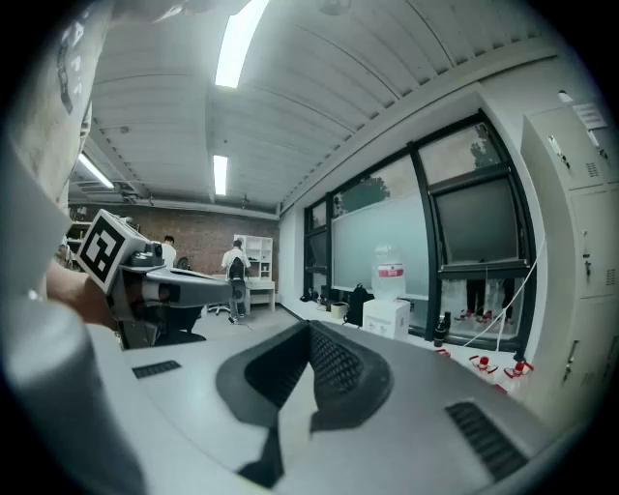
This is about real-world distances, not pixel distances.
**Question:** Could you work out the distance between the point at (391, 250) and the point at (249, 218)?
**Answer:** 3.78 m

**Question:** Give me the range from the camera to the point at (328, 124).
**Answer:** 1.55 m

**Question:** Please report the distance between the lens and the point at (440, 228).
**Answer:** 1.17 m

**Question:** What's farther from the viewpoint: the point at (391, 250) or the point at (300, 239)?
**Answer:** the point at (300, 239)

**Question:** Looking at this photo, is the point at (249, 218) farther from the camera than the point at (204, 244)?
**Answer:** yes

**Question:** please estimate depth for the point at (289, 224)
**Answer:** 3.66 m

